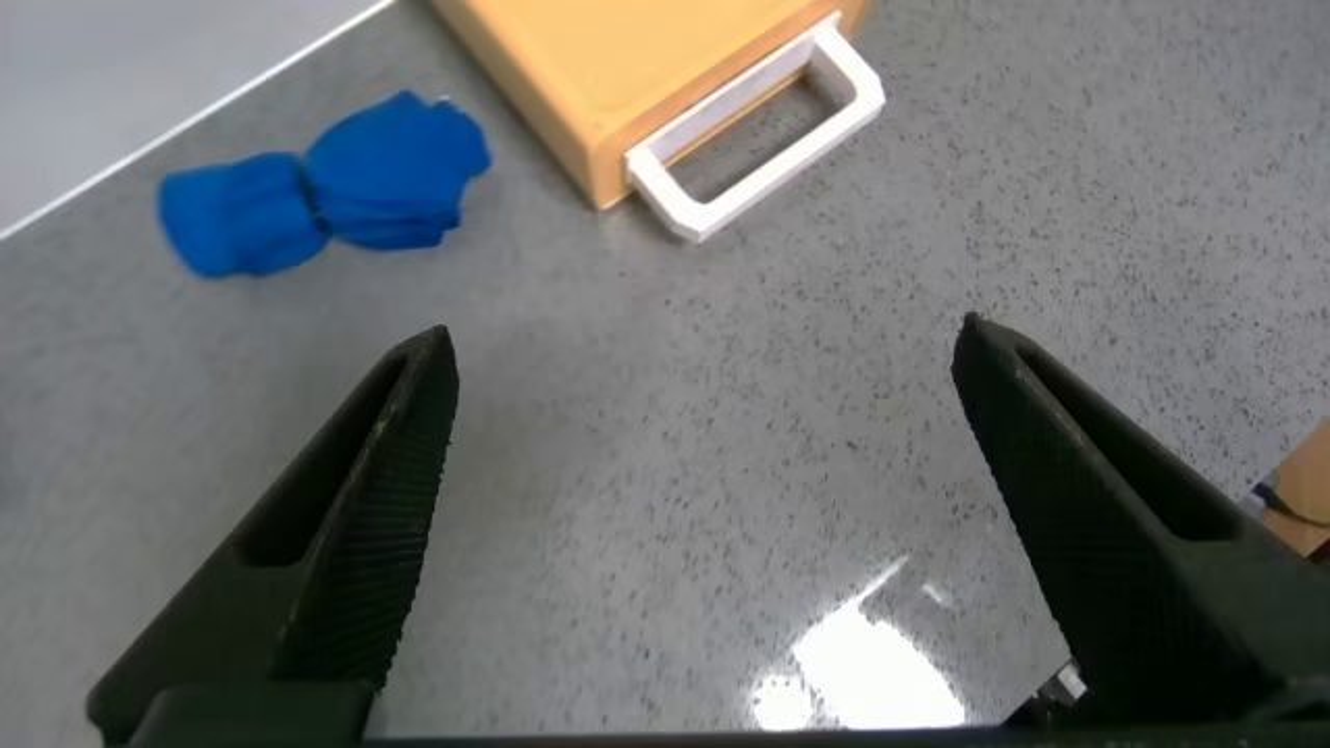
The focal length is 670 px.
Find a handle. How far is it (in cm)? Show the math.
Location: (819, 50)
Endpoints: (725, 84), (790, 176)
Size in the image = sqrt((790 - 725)^2 + (176 - 84)^2) = 113 px
Physical size ≈ 6.1 cm
Depth = focal length * physical size / size in the image = 670 * 6.1 / 113 = 36.2 cm
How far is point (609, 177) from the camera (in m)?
0.365
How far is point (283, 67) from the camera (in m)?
0.423
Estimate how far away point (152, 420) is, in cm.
37.2
